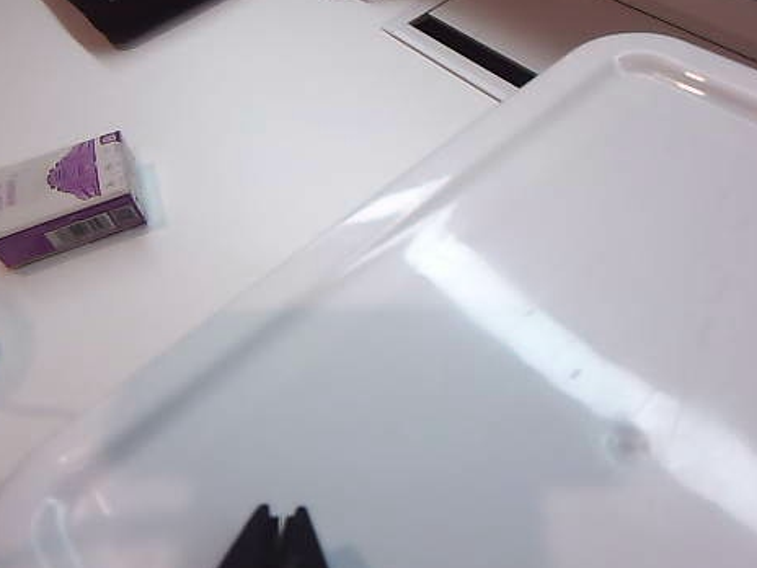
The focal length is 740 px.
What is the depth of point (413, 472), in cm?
26.2
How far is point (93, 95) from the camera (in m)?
0.479
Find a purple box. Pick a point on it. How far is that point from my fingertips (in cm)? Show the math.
Where the fingertips would meet: pixel (284, 537), depth ~ 9.6 cm
Purple box: pixel (59, 201), depth ~ 37.3 cm
Ahead = object depth - fingertip depth = 37.3 - 9.6 = 27.7 cm
Right of the fingertips ~ -13.8 cm
Down from the fingertips ~ -6.1 cm
Distance = sqrt(ahead**2 + right**2 + down**2) = sqrt(27.7**2 + (-13.8)**2 + (-6.1)**2) = 31.5 cm
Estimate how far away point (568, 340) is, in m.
0.291
